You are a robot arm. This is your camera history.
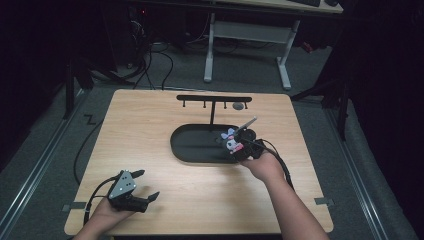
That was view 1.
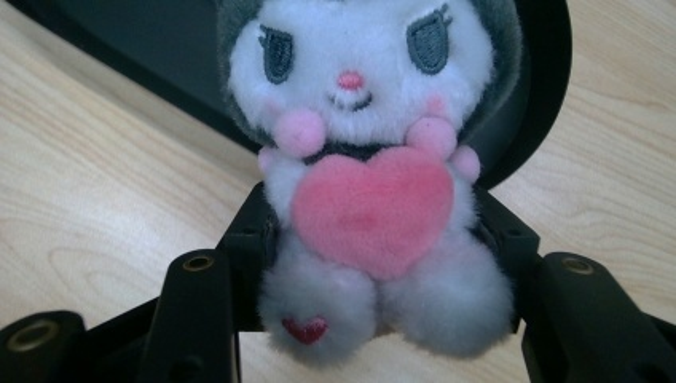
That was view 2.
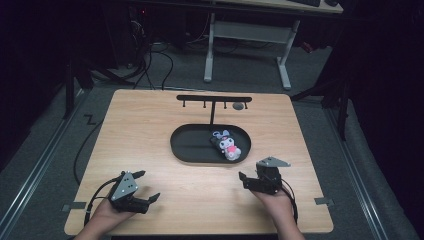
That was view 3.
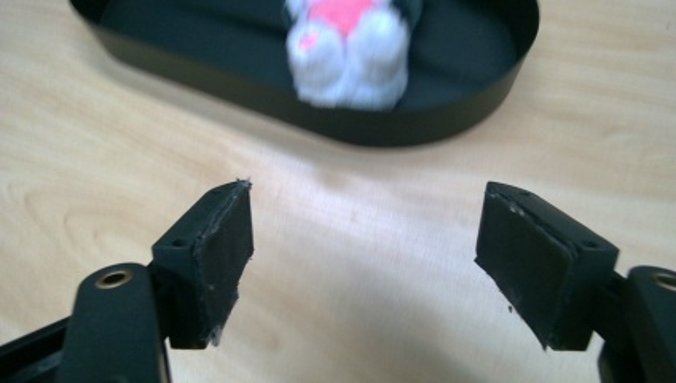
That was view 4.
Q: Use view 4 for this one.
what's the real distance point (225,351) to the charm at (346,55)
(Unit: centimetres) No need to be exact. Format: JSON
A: {"result_cm": 13}
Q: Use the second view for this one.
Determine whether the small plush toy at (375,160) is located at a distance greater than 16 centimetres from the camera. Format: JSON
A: {"result": false}
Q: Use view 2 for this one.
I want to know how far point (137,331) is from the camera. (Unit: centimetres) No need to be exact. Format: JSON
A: {"result_cm": 7}
